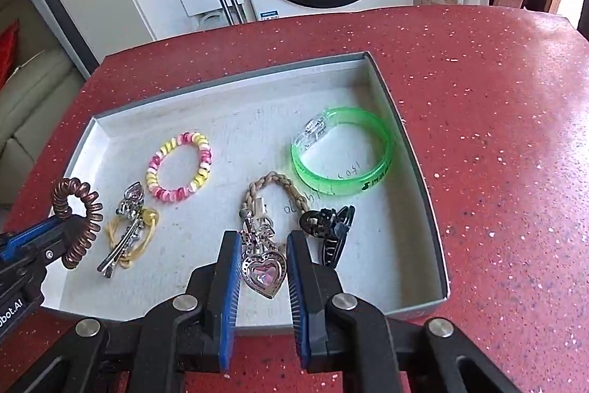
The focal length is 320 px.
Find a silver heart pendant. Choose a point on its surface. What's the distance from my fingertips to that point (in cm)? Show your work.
Where the fingertips would meet: at (263, 249), depth ≈ 12.9 cm
Silver heart pendant: at (262, 272), depth ≈ 12.5 cm
Forward = object depth - fingertip depth = 12.5 - 12.9 = -0.4 cm
Right of the fingertips ≈ 0.0 cm
Down from the fingertips ≈ 0.9 cm
Straight-line distance = sqrt(forward^2 + right^2 + down^2) = sqrt((-0.4)^2 + 0.0^2 + 0.9^2) = 1.0 cm
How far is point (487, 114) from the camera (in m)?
0.22
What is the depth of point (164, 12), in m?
1.00
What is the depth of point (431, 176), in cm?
20.6
